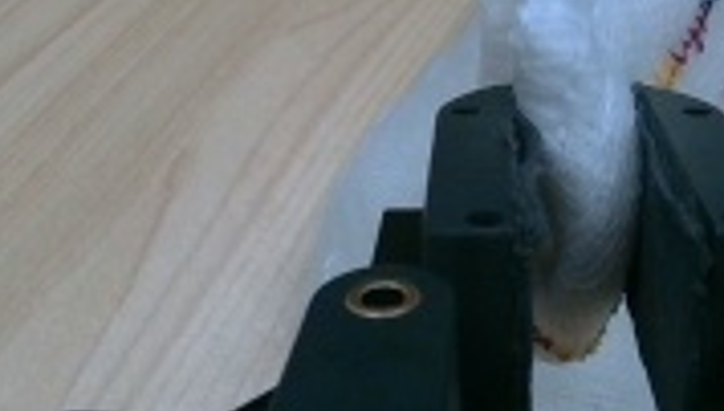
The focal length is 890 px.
> Depth difference? the point at (282, 286) vs. the point at (392, 282).
11.3 cm
> Answer this for the image: the point at (465, 148) closer to the camera than the point at (193, 201)? Return a boolean.
True
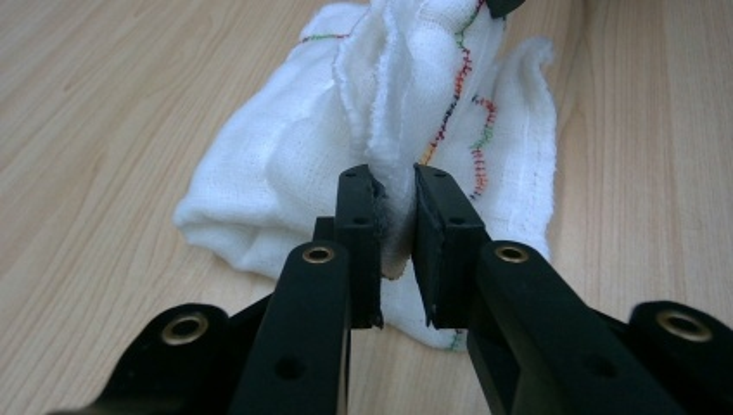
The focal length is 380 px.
> Depth difference? the point at (38, 260) vs. the point at (242, 118).
2.5 cm
> Answer this for the image: the point at (73, 291) closer to the camera than the point at (123, 56)? Return a boolean.
True
